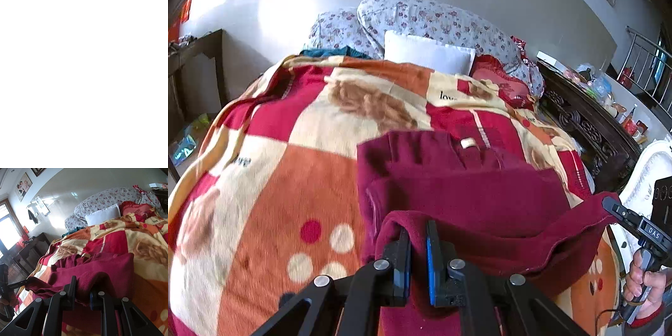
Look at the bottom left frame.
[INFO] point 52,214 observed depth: 140.8 cm
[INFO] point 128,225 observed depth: 40.4 cm
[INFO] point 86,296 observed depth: 8.2 cm
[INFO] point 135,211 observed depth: 56.1 cm
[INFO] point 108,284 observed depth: 10.6 cm
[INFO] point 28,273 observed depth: 191.3 cm
